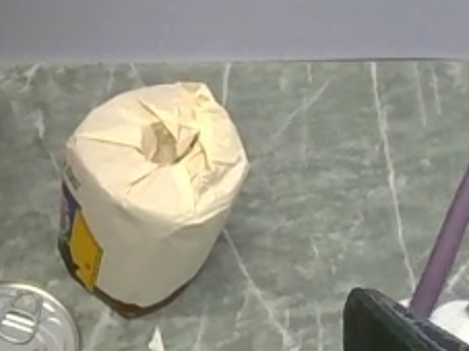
Suppose a sheet of paper hides the photo's right half. Would most of the tin located at (9, 345) be hidden?
Options: yes | no
Answer: no
To drag the cream paper-wrapped package located at (155, 160) away from the centre of the photo, which way should it be pulled, left or right?
Options: left | right
Answer: left
